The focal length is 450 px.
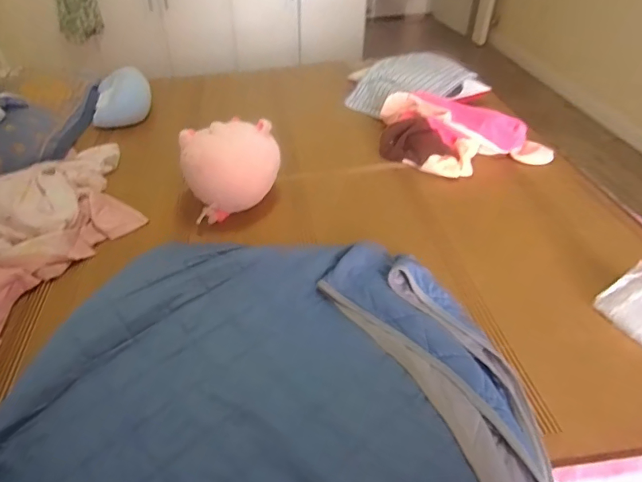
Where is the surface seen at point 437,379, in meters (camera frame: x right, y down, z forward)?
(0.206, 0.248, 0.839)

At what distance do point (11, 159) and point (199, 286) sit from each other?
34.15 inches

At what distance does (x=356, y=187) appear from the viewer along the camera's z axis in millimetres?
1316

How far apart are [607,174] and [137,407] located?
258.2 centimetres

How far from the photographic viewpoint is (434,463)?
736 mm

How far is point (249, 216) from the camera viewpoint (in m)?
1.211

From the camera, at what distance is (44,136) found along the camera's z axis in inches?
54.75

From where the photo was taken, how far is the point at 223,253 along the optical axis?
41.40 inches

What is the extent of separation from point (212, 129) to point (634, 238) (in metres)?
1.023

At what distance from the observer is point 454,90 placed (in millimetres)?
1614

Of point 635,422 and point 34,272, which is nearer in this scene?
point 635,422

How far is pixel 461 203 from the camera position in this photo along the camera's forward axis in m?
1.256

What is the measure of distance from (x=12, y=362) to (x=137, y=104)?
3.509 ft

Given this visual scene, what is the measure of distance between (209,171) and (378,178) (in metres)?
0.504

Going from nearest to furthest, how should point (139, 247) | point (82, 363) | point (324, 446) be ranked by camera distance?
point (324, 446) < point (82, 363) < point (139, 247)

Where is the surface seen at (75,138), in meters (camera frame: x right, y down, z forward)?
(-0.844, -0.352, 1.492)

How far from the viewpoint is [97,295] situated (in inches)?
36.26

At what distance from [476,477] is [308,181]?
838 mm

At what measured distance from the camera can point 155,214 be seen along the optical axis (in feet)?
4.040

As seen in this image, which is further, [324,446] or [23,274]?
[23,274]

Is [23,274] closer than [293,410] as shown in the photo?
No

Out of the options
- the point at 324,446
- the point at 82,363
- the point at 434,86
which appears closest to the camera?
the point at 324,446

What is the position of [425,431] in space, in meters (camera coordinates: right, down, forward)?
(0.169, 0.313, 0.769)
